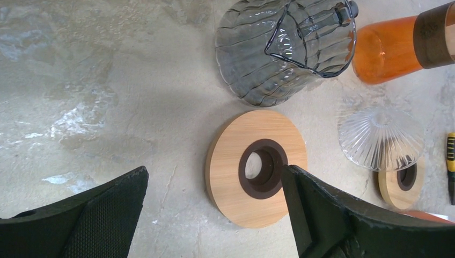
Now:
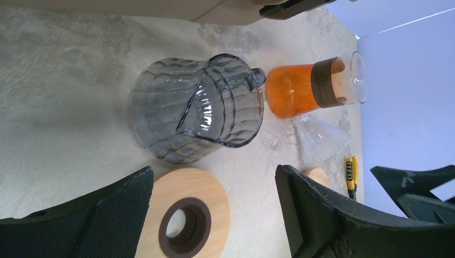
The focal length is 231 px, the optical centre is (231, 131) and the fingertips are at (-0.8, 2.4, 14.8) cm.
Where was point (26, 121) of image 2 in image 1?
[133, 53]
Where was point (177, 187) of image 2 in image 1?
[256, 126]
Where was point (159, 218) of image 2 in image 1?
[238, 155]
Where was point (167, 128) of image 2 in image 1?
[251, 61]
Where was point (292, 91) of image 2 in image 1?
[382, 53]
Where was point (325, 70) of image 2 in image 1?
[436, 18]
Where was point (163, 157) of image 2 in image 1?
[244, 96]
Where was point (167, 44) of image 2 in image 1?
out of view
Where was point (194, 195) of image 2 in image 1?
[272, 138]
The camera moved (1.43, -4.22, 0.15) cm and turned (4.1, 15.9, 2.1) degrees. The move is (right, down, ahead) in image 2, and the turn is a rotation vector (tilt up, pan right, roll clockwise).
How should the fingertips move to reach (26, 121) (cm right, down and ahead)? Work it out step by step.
Same point in image 1: (133, 53)
Lens distortion: small
Without the rotation = (133, 53) rotated by (-4.1, -15.9, -2.1) degrees = (45, 64)
Shift in y = 64 - 121 = -57 px
Pixels from centre = 64 - 131 = -67 px
Depth = (focal length * move down - pixels from centre * move ahead) / shift = (231 * (-4.22) - (-67) * 0.15) / (-57) = (-974.82 - (-10.05)) / (-57) = -964.77 / (-57) = 16.9 cm
Right of the camera ≈ -15.2 cm
Down from the camera ≈ -0.7 cm
Offset = (right, down, depth) - fingertips = (-15.2, -0.7, 16.9) - (-0.8, 2.4, 14.8) = (-14.4, -3.1, 2.1) cm
Between the fingers? no
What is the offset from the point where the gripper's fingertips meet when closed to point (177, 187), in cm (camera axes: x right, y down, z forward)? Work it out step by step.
Same point in image 1: (256, 126)
Lens distortion: small
Without the rotation = (256, 126) rotated by (-4.1, -15.9, -2.1) degrees = (192, 143)
Shift in y = 143 - 187 = -44 px
Pixels from centre = 143 - 131 = 12 px
Depth = (focal length * move down - pixels from centre * move ahead) / shift = (231 * (-4.22) - 12 * 0.15) / (-44) = (-974.82 - 1.8) / (-44) = -976.62 / (-44) = 22.2 cm
Right of the camera = (x - centre x) * depth / focal length = (177 - 231) * 22.2 / 231 = -5.2 cm
Down from the camera = (y - centre y) * depth / focal length = (187 - 131) * 22.2 / 231 = 5.4 cm
Offset = (right, down, depth) - fingertips = (-5.2, 5.4, 22.2) - (-0.8, 2.4, 14.8) = (-4.4, 3.0, 7.4) cm
Between the fingers? no
